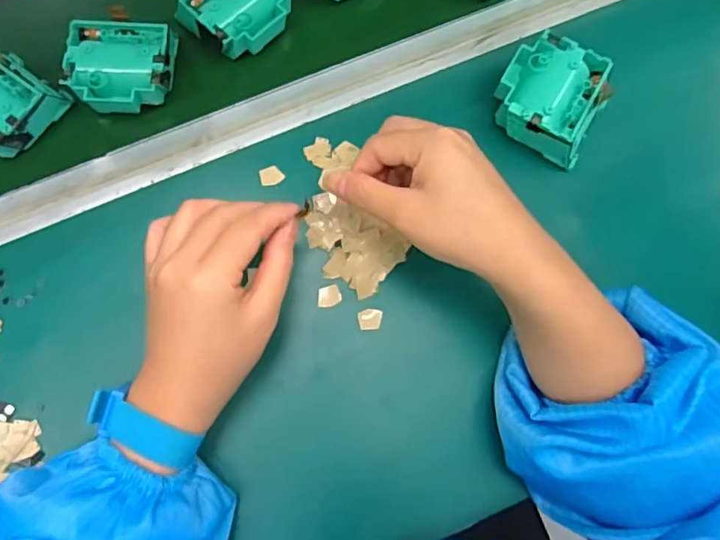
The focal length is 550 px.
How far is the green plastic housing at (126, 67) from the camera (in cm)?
42.8
